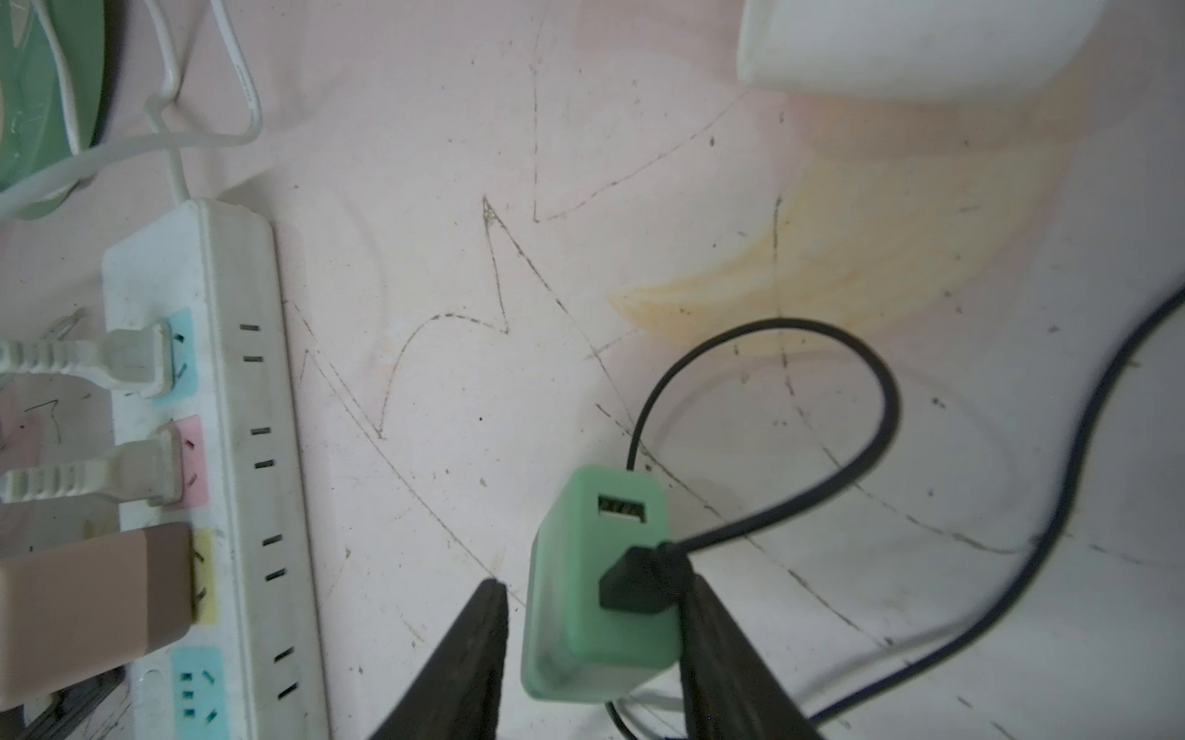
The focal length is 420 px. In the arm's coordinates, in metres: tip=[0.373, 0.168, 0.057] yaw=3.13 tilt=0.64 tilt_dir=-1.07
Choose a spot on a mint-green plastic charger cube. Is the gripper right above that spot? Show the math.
Mint-green plastic charger cube: at (570, 576)
Going straight down, the gripper lands at: (589, 601)
Gap right in the image ~ 0.002 m
Gap up in the image ~ 0.011 m
Image right, in the arm's axes = (cos(yaw), sin(yaw)) = (cos(3.13), sin(3.13)) = (-1.000, 0.012)
Image up, in the arm's axes = (-sin(yaw), cos(yaw)) = (-0.012, -1.000)
Move = gap right * image right + gap up * image up = 0.002 * (-1.000, 0.012) + 0.011 * (-0.012, -1.000) = (-0.002, -0.011) m
Goal = tip + move = (0.373, 0.168) + (-0.002, -0.011) = (0.371, 0.157) m
Distance to move = sqrt((-0.002)**2 + (-0.011)**2) = 0.011 m
Lined up (within 0.02 m)? 0.011 < 0.02, so yes
